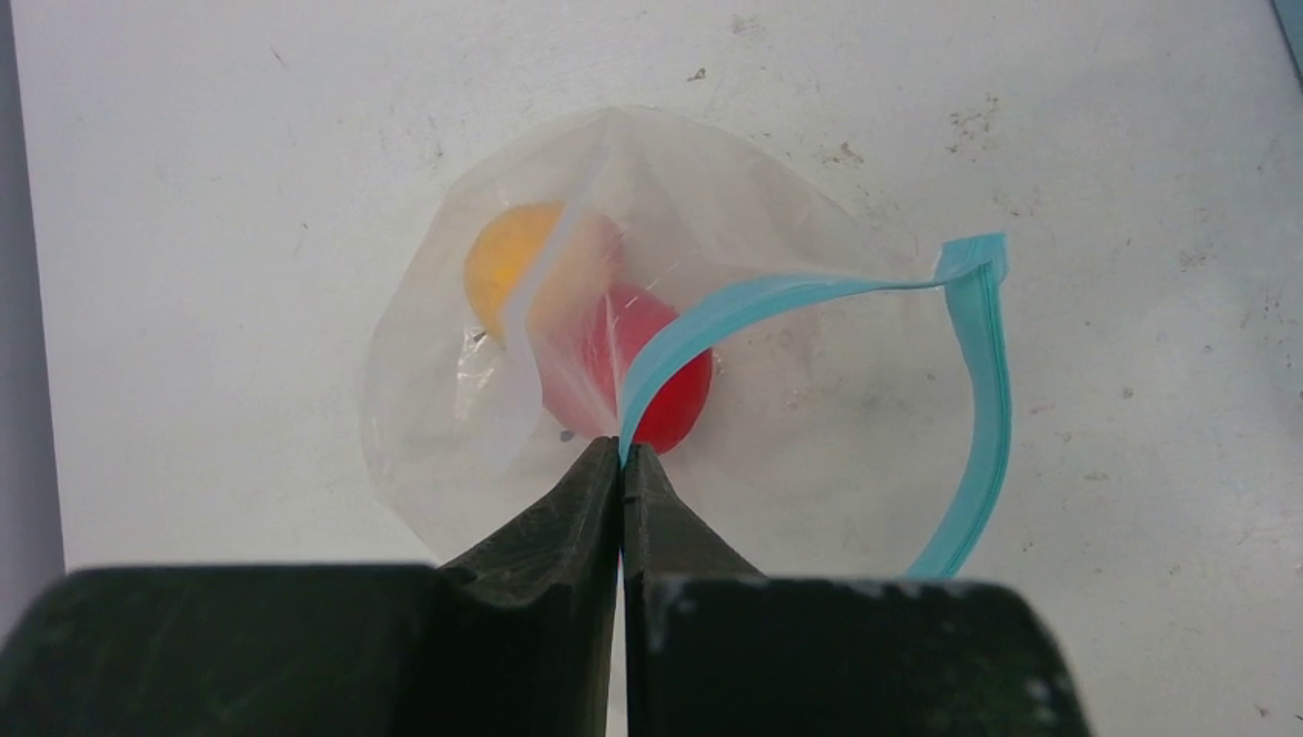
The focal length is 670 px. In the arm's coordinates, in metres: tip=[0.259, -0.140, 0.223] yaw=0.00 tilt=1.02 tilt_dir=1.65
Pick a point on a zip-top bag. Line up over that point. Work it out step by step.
Zip-top bag: at (446, 415)
Going straight down, the gripper lands at: (694, 459)
Error right in the picture ≈ -0.144 m
Error up in the picture ≈ 0.024 m
Picture right, in the arm's axes = (cos(yaw), sin(yaw)) = (cos(0.00), sin(0.00)) = (1.000, 0.000)
Picture up, in the arm's axes = (-sin(yaw), cos(yaw)) = (0.000, 1.000)
Move = error right × picture right + error up × picture up = -0.144 × (1.000, 0.000) + 0.024 × (0.000, 1.000) = (-0.144, 0.024) m
Target = tip + move = (0.259, -0.140) + (-0.144, 0.024) = (0.115, -0.116) m
Length of the move = √((-0.144)² + 0.024²) = 0.146 m
Lined up already (within 0.02 m)? 0.146 ≥ 0.02, so no
